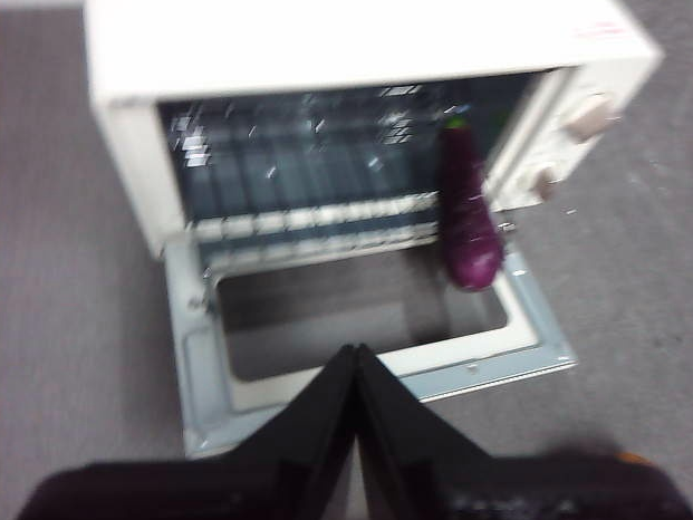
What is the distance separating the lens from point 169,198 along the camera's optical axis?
0.344 meters

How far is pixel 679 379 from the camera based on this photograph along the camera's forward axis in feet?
1.474

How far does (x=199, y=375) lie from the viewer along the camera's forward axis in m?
0.349

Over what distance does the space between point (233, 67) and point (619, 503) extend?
27.6cm

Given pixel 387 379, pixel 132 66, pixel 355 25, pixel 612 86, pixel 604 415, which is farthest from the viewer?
pixel 604 415

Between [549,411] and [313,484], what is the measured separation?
39.9cm

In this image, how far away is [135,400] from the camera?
38.9 centimetres

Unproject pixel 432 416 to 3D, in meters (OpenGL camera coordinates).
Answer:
(0.016, -0.028, -0.092)

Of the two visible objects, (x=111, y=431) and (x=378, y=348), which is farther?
(x=378, y=348)

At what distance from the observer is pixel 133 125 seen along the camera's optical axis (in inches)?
10.83

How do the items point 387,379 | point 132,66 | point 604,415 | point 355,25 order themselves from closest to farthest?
1. point 387,379
2. point 132,66
3. point 355,25
4. point 604,415

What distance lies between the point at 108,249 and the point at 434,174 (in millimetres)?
294

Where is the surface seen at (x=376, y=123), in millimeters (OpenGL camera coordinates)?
(28, 129, -476)

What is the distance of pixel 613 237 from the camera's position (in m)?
0.522

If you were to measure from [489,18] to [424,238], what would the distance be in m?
0.193

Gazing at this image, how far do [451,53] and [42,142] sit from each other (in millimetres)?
405

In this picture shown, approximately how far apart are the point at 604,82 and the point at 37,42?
0.575 meters

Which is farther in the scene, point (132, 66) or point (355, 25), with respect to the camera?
point (355, 25)

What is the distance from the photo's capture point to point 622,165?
57.8cm

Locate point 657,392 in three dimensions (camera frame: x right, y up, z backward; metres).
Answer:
(0.272, -0.116, -0.441)

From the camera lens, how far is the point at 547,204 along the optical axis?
535 millimetres

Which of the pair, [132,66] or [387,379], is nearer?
[387,379]

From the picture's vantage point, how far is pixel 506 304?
0.413 metres
